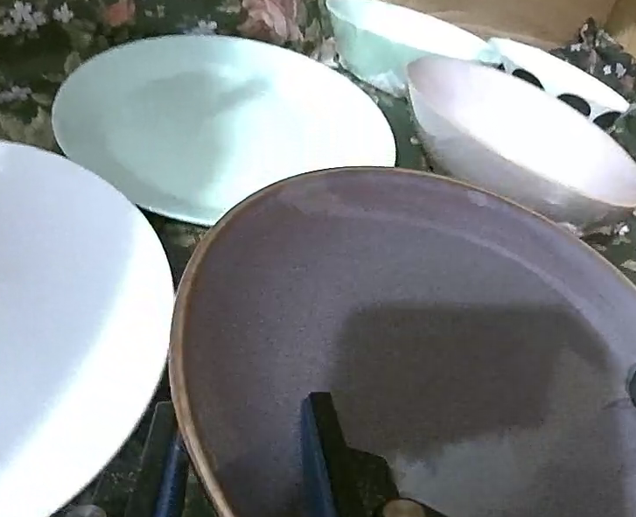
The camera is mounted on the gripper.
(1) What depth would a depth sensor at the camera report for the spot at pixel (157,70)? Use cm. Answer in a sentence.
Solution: I'd estimate 30.7 cm.
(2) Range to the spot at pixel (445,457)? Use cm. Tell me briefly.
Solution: Approximately 14.1 cm.
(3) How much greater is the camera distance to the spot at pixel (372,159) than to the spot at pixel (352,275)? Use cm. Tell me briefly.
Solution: Estimated 10.5 cm.
